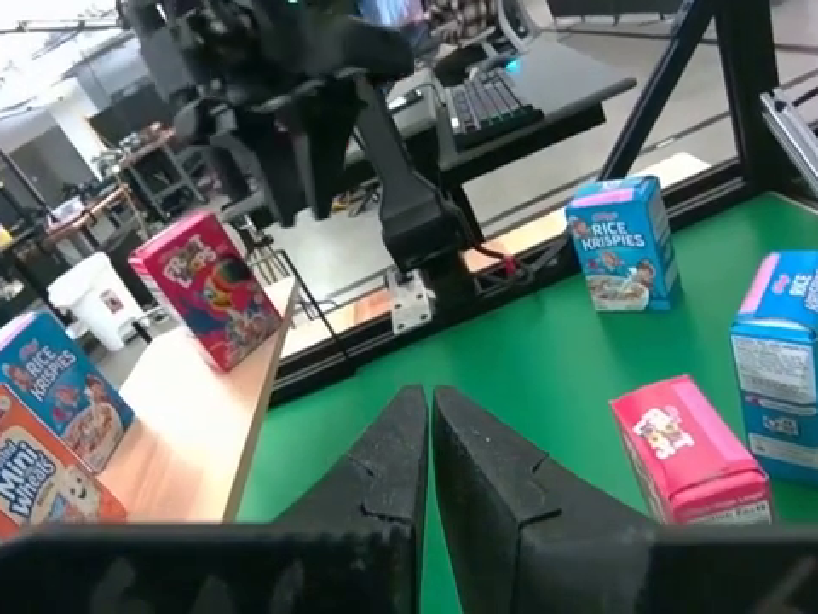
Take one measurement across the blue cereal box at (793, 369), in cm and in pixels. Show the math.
Real size ≈ 13.8 cm
Edges: (785, 251), (802, 481)
Size in the image = sqrt((802 - 785)^2 + (481 - 251)^2) = 231 px
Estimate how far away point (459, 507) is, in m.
0.082
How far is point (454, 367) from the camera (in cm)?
59.2
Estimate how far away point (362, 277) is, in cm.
302.7
